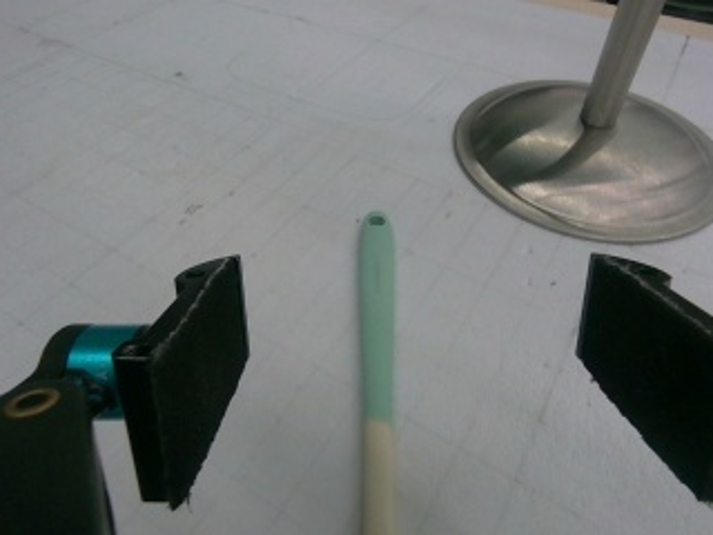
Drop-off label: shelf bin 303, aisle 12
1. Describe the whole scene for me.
Two black gripper jaws are open on either side of a slim utensil handle that is mint green at the end and cream further down. The handle points away from the camera on a scuffed white surface. Behind it to the right is a round, shiny metal base with an upright metal post.
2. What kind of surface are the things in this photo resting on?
They are on a flat, whitish surface marked with faint lines and small scuffs.
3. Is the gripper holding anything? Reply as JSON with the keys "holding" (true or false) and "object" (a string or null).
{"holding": false, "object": null}
4. Farther one, the surface at (148, 101) or the mint-green utensil handle at (377, 324)?
the surface at (148, 101)
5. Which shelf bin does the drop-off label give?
Shelf bin 303
